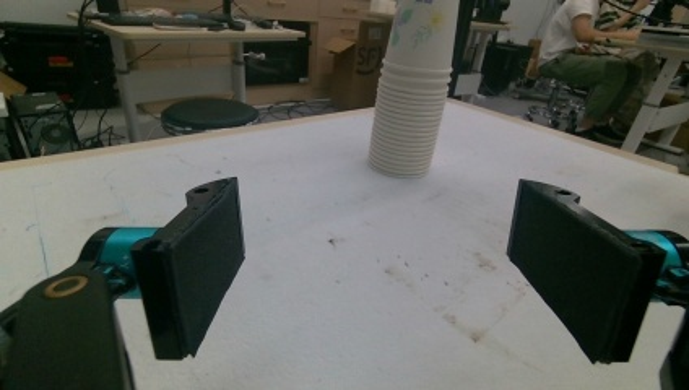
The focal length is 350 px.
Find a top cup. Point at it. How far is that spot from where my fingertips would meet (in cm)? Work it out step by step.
Where the fingertips would meet: pixel (374, 218), depth ≈ 11.4 cm
Top cup: pixel (424, 25), depth ≈ 31.8 cm
Forward = object depth - fingertip depth = 31.8 - 11.4 = 20.4 cm
Right of the fingertips ≈ 6.3 cm
Down from the fingertips ≈ -16.1 cm
Total distance = √(forward² + right² + down²) = √(20.4² + 6.3² + (-16.1)²) = 26.7 cm
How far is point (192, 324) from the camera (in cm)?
7.5
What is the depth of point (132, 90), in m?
1.634
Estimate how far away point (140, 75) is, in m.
1.630
